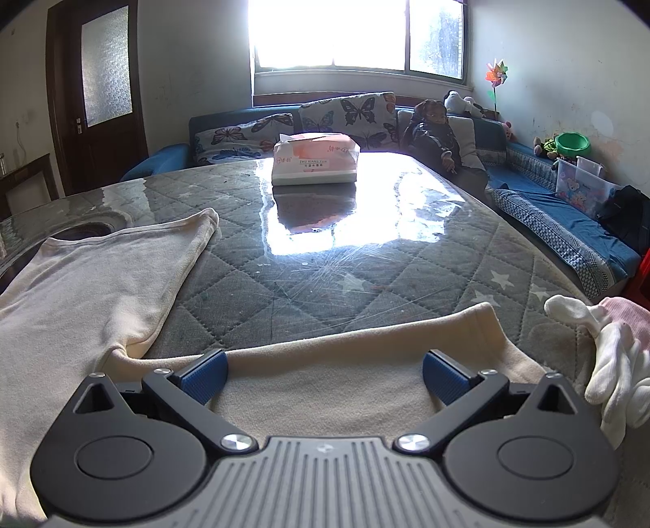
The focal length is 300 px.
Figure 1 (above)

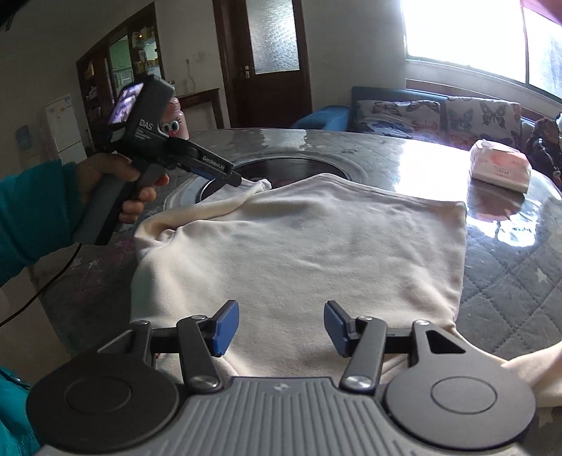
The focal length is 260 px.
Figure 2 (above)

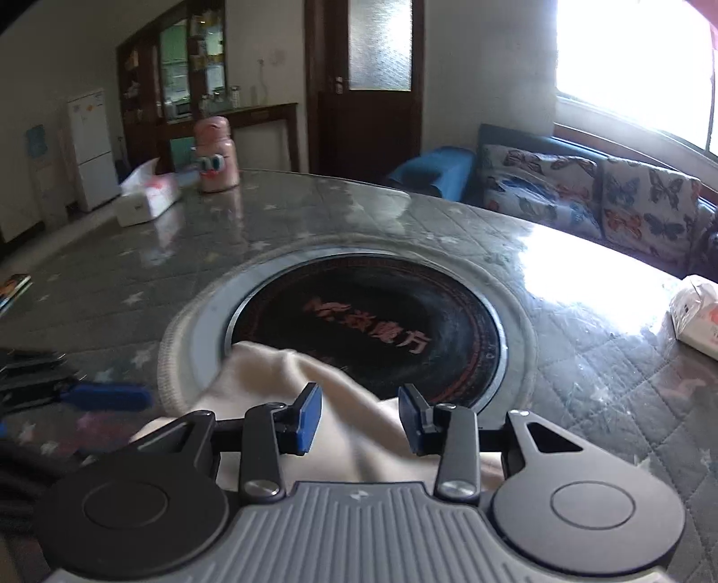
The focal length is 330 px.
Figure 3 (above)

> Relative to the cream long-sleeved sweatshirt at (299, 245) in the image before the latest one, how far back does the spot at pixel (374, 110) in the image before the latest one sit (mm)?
By about 1304 mm.
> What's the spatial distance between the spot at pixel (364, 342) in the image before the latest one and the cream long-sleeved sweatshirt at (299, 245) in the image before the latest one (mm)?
Somewhere around 179 mm.
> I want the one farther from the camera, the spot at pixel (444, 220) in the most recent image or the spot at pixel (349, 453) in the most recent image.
The spot at pixel (444, 220) in the most recent image.
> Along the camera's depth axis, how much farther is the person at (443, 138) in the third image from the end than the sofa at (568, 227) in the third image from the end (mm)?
Around 487 mm, I think.
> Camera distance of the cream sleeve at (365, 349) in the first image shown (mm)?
It's about 156 mm away.
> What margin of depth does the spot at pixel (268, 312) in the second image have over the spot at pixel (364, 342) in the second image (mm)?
Estimated 114 mm.
